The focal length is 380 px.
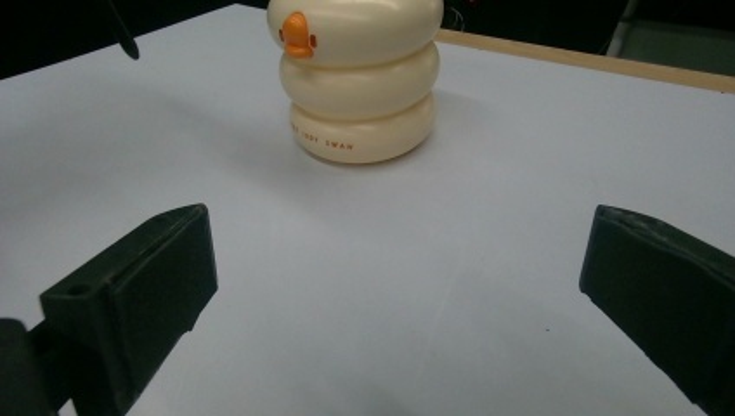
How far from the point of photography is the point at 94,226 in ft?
0.726

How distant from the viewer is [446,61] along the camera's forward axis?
36.6 centimetres

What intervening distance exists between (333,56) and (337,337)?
0.139 meters

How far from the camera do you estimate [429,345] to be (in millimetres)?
155

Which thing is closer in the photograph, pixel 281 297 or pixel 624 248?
pixel 624 248

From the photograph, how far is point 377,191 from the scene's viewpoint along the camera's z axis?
0.751ft

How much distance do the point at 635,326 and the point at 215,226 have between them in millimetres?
200

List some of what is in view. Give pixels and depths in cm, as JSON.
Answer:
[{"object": "holder", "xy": [359, 78], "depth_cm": 20.5}]

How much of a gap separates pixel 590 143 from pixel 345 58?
17.5 centimetres

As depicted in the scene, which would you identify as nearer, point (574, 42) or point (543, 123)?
point (543, 123)

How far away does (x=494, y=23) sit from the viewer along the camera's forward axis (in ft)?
5.236

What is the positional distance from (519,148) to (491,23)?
1.608m

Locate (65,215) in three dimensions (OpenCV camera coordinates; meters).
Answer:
(-0.185, 0.004, 0.229)

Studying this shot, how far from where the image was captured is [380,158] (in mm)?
237

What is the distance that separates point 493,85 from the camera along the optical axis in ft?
1.055

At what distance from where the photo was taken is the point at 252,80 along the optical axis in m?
0.360

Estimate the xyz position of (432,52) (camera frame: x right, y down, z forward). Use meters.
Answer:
(0.040, -0.093, 0.224)

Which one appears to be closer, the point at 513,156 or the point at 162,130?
the point at 513,156
